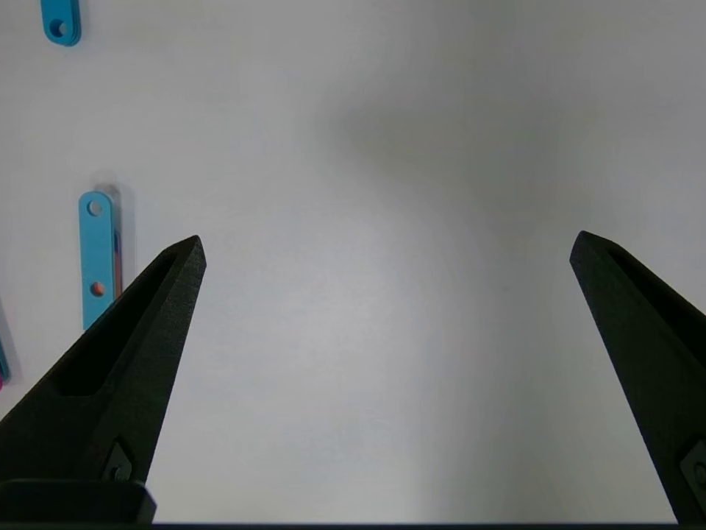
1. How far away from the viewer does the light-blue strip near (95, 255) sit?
29.1cm.
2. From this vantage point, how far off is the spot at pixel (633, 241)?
27.5cm.
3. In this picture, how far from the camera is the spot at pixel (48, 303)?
31.1cm.
